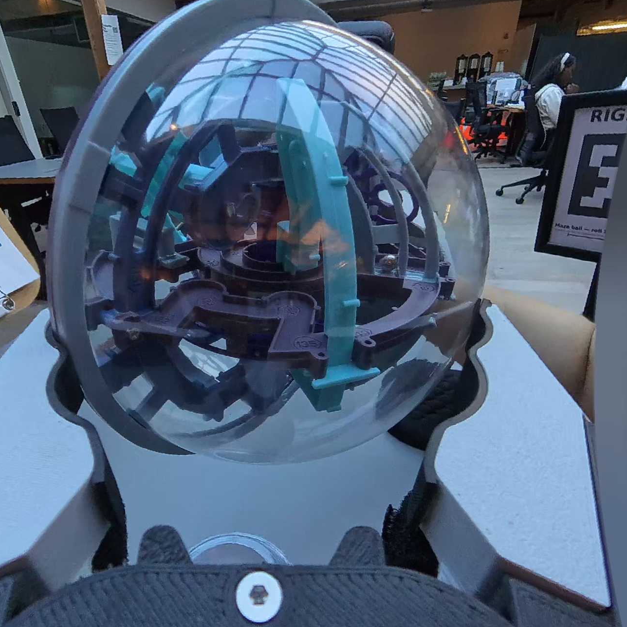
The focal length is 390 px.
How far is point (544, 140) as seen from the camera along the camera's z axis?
4.300 m

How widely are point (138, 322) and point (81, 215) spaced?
0.096 ft

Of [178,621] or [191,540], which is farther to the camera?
[191,540]

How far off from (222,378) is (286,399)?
19 millimetres

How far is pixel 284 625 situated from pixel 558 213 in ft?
3.354

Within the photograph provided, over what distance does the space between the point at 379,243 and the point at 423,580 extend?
8.0 cm

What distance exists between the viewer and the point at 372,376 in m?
0.114

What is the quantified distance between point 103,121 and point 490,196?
5070 mm

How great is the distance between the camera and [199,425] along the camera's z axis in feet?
0.363

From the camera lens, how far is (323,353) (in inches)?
4.15

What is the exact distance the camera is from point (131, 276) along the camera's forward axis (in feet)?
0.323

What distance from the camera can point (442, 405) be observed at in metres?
0.437

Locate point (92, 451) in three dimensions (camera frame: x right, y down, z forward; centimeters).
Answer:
(-4.2, 2.6, 6.9)

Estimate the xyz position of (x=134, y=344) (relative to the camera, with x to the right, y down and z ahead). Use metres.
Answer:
(-0.048, 0.009, 0.100)

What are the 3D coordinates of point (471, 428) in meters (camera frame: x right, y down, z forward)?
(0.031, 0.023, 0.081)

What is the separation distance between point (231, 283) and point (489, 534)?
0.076m

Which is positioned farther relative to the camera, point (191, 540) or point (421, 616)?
point (191, 540)

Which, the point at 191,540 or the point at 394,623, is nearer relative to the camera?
the point at 394,623

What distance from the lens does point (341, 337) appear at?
0.343 feet

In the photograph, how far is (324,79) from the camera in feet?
0.341

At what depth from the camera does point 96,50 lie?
13.055ft
